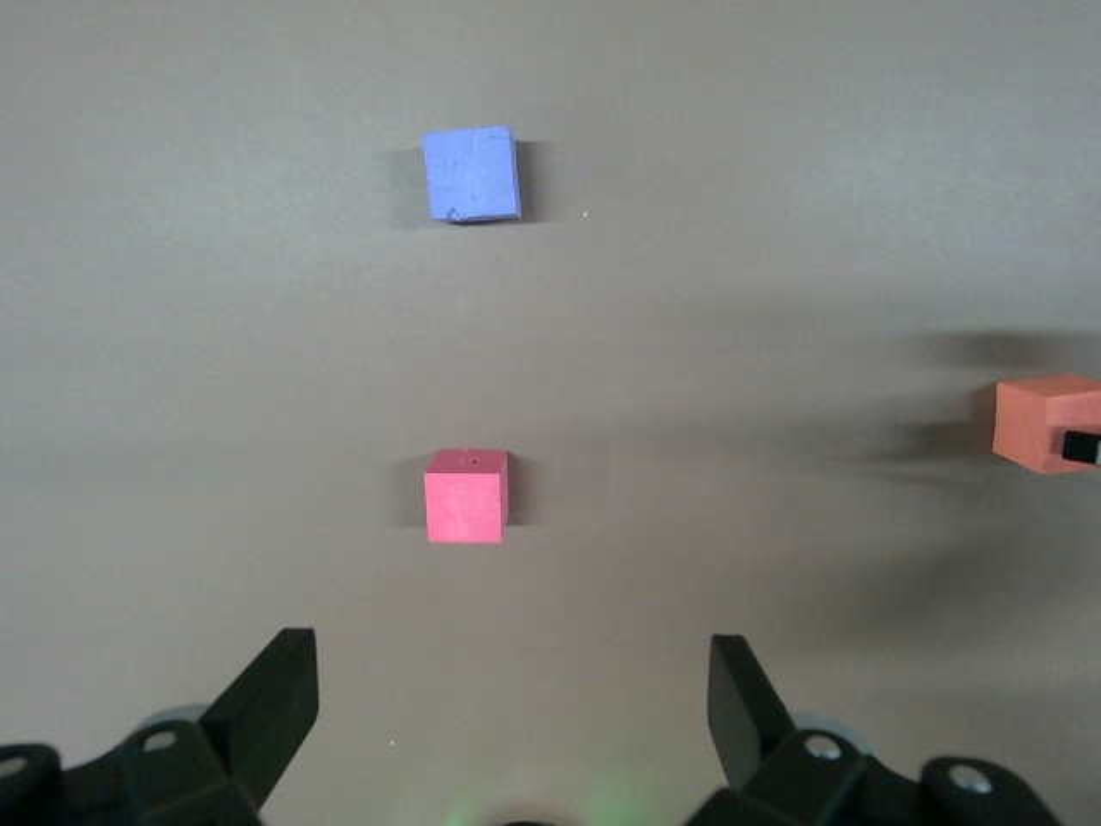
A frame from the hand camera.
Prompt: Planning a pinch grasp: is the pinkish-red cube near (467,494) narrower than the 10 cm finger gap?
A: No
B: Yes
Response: B

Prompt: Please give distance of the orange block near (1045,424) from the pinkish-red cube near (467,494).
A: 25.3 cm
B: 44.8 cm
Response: B

